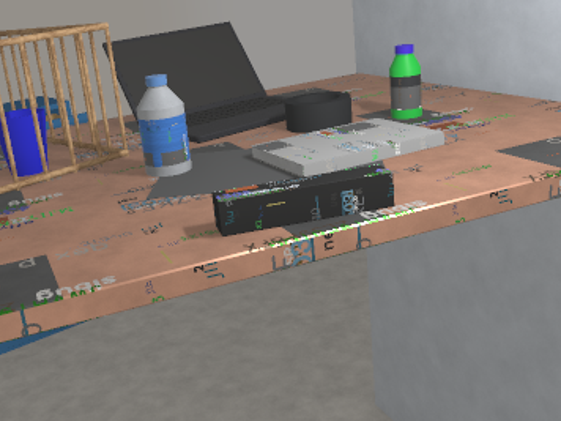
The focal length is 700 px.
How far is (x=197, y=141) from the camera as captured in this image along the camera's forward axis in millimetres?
1176

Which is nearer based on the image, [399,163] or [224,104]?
[399,163]

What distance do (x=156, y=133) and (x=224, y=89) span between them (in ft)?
1.663

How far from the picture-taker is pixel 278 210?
74.8 cm

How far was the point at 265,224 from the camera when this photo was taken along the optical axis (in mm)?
749

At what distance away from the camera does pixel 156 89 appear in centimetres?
97.2

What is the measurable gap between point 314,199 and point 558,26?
2.113 ft

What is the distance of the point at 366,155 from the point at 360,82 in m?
0.679

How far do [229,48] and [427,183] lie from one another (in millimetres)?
779

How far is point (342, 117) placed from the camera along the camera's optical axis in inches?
45.98

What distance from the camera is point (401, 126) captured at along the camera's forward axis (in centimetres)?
106.2

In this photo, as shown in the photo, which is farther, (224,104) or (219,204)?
(224,104)

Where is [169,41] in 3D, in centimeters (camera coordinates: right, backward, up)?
(-23.0, -143.4, 35.1)

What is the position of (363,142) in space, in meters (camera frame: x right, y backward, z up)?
(0.114, -0.993, 0.094)

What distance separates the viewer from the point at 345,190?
30.03 inches

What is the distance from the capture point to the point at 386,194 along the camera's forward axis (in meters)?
0.778
